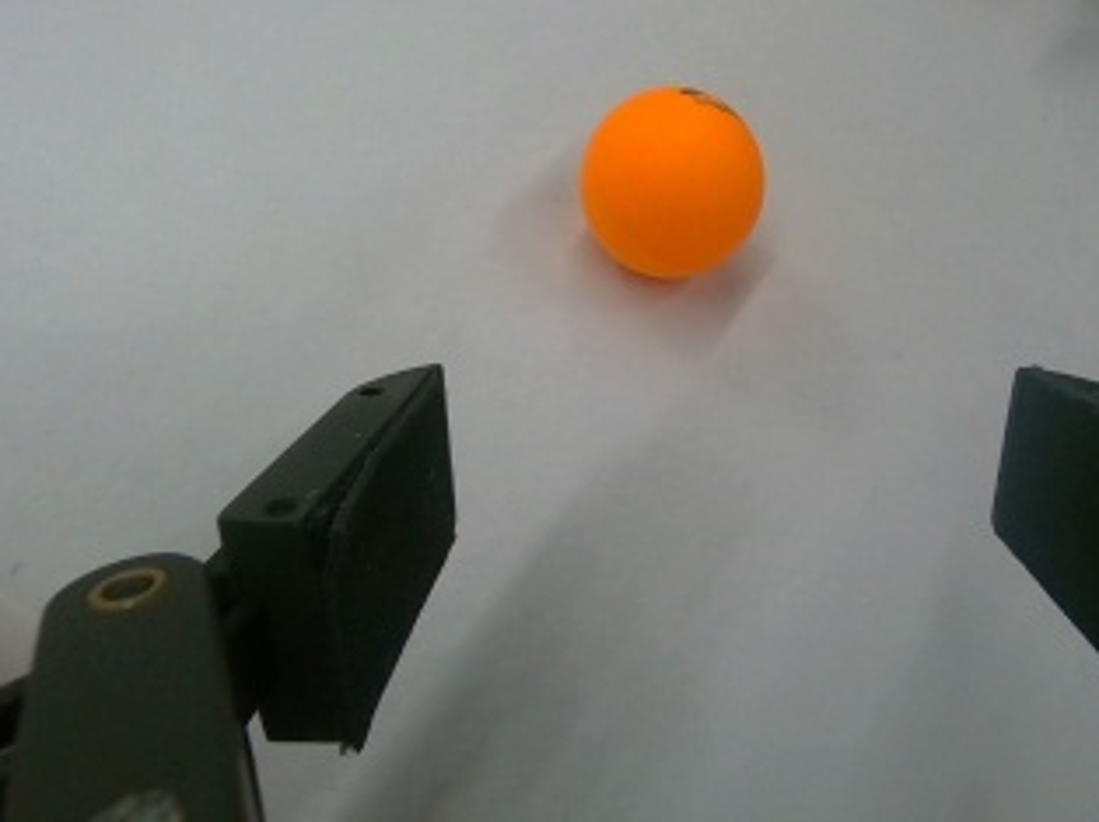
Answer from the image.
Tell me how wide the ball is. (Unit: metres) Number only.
0.038
